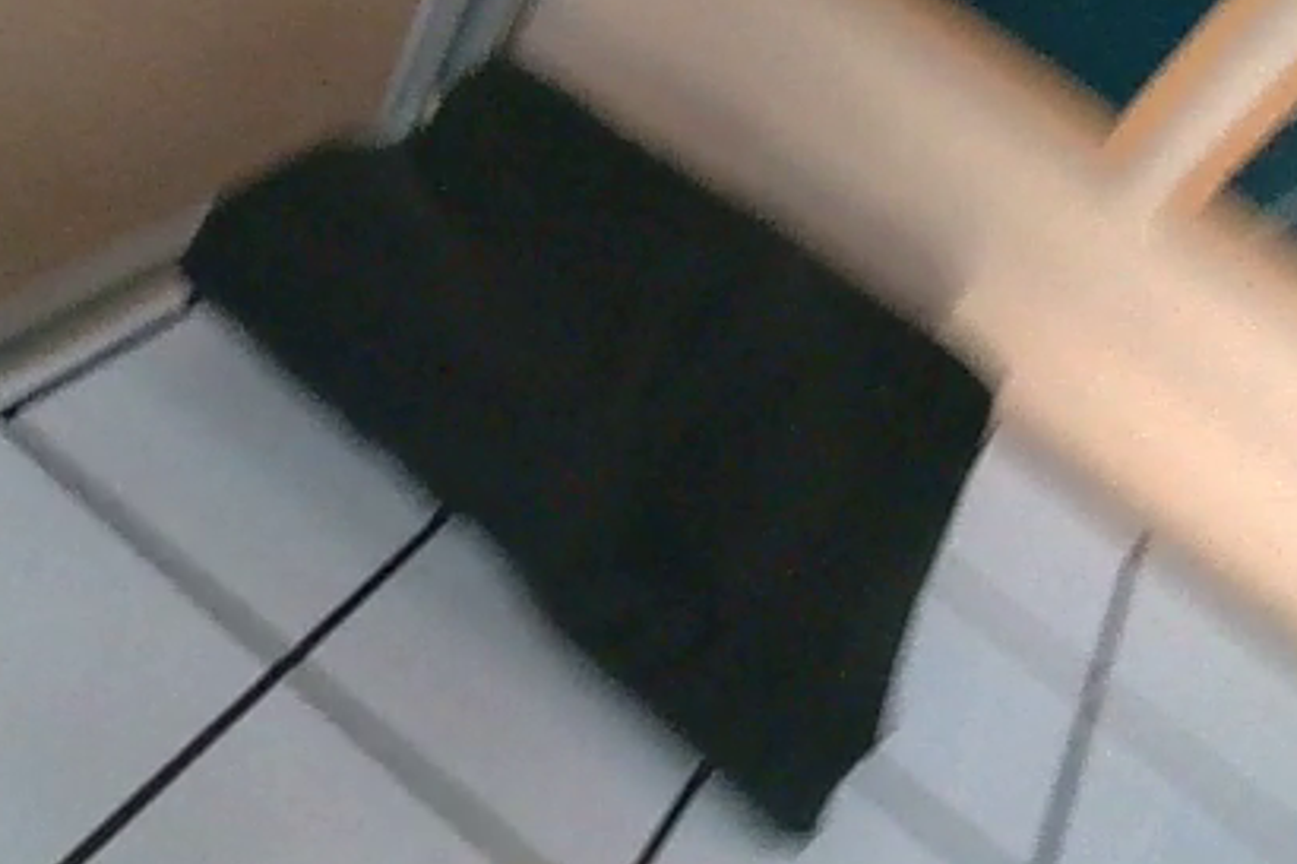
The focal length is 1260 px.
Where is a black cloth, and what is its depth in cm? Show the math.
Position in the image: (710, 447)
Endpoints: (367, 149), (904, 626)
Apparent span = √((904 - 367)² + (626 - 149)²) = 718 px
Physical span ≈ 20.6 cm
Distance from the camera = focal length · physical span / apparent span = 1260 · 20.6 / 718 = 36.2 cm
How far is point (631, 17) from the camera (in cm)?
51.2
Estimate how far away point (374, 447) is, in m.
0.343
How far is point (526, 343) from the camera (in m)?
0.349
